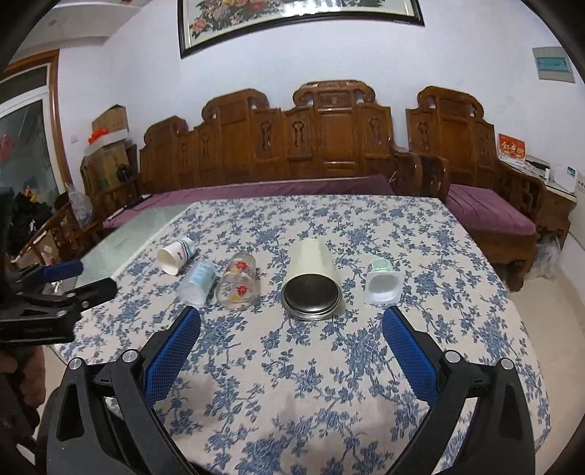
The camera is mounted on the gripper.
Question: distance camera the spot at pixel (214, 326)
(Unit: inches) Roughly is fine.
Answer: About 14 in

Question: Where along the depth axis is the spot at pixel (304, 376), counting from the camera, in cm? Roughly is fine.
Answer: About 26 cm

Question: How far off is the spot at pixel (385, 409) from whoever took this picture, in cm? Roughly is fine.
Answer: About 20 cm

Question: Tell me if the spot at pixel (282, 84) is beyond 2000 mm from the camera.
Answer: No

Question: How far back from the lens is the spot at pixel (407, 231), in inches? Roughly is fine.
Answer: About 21 in

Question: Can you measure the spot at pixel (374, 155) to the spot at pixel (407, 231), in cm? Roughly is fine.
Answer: About 90 cm

